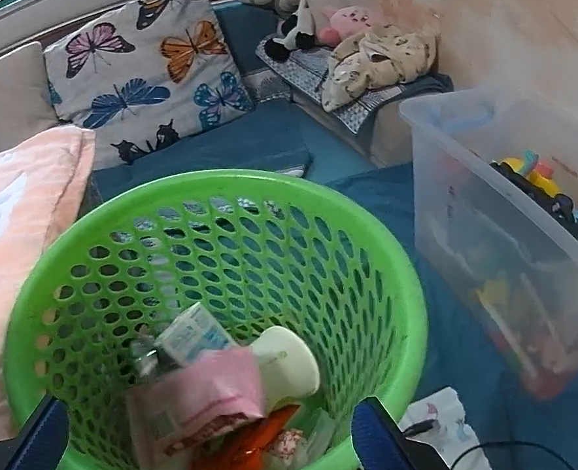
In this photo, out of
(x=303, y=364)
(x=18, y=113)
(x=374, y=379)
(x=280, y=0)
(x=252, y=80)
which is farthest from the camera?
(x=252, y=80)

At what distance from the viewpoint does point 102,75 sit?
1.035 m

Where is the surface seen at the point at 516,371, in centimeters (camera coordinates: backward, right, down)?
(-47.6, 32.7, 17.1)

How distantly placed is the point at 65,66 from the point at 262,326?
3.440 ft

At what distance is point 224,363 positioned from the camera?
0.279 meters

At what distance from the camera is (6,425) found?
16.9 centimetres

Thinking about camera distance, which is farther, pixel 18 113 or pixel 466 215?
pixel 18 113

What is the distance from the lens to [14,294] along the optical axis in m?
0.255

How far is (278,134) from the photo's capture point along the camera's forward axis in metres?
1.108

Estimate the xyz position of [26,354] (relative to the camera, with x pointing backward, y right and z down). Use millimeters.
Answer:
(-208, -165, 73)

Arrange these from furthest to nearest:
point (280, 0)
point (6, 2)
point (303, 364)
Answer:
point (6, 2)
point (280, 0)
point (303, 364)

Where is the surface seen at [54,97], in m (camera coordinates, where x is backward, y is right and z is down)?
(-1.024, -0.680, -0.445)

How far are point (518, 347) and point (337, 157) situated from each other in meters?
0.630

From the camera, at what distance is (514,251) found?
44.0 cm

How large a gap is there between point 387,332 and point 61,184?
366 mm

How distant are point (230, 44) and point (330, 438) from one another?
1.238m

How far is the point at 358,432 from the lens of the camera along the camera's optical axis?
0.347ft

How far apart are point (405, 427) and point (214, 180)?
14.26 inches

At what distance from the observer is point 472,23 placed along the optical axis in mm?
713

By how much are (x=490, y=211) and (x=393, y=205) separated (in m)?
0.332

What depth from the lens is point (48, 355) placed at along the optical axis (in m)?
0.231

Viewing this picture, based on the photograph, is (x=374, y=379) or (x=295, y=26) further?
(x=295, y=26)

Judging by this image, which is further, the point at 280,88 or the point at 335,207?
the point at 280,88
